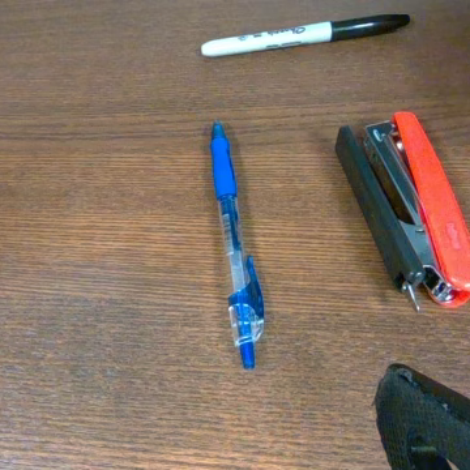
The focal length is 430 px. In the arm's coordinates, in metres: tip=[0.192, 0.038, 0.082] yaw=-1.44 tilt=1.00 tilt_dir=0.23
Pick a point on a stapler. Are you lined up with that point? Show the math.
Stapler: pixel (393, 170)
Going straight down, the gripper lands at: (206, 433)
Offset right in the image ~ 0.098 m
Offset up in the image ~ 0.114 m
Image right, in the arm's axes = (cos(yaw), sin(yaw)) = (cos(-1.44), sin(-1.44)) = (0.130, -0.991)
Image up, in the arm's axes = (-sin(yaw), cos(yaw)) = (0.991, 0.130)
Move = offset right * image right + offset up * image up = 0.098 * (0.130, -0.991) + 0.114 * (0.991, 0.130) = (0.126, -0.082) m
New position = tip + move = (0.192, 0.038) + (0.126, -0.082) = (0.318, -0.044) m
Distance to move = sqrt(0.126**2 + (-0.082)**2) = 0.150 m
Lined up (within 0.02 m)? 0.150 >= 0.02, so no
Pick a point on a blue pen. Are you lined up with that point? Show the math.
Blue pen: pixel (246, 307)
Going straight down, the gripper lands at: (206, 433)
Offset right in the image ~ 0.021 m
Offset up in the image ~ 0.051 m
Image right, in the arm's axes = (cos(yaw), sin(yaw)) = (cos(-1.44), sin(-1.44)) = (0.130, -0.991)
Image up, in the arm's axes = (-sin(yaw), cos(yaw)) = (0.991, 0.130)
Move = offset right * image right + offset up * image up = 0.021 * (0.130, -0.991) + 0.051 * (0.991, 0.130) = (0.053, -0.014) m
New position = tip + move = (0.192, 0.038) + (0.053, -0.014) = (0.245, 0.024) m
Distance to move = sqrt(0.053**2 + (-0.014)**2) = 0.055 m
Lined up (within 0.02 m)? 0.055 >= 0.02, so no
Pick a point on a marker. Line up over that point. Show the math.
Marker: pixel (327, 31)
Going straight down, the gripper lands at: (206, 433)
Offset right in the image ~ 0.088 m
Offset up in the image ~ 0.240 m
Image right, in the arm's axes = (cos(yaw), sin(yaw)) = (cos(-1.44), sin(-1.44)) = (0.130, -0.991)
Image up, in the arm's axes = (-sin(yaw), cos(yaw)) = (0.991, 0.130)
Move = offset right * image right + offset up * image up = 0.088 * (0.130, -0.991) + 0.240 * (0.991, 0.130) = (0.249, -0.056) m
New position = tip + move = (0.192, 0.038) + (0.249, -0.056) = (0.441, -0.018) m
Distance to move = sqrt(0.249**2 + (-0.056)**2) = 0.255 m
Already lined up (within 0.02 m)? 0.255 >= 0.02, so no
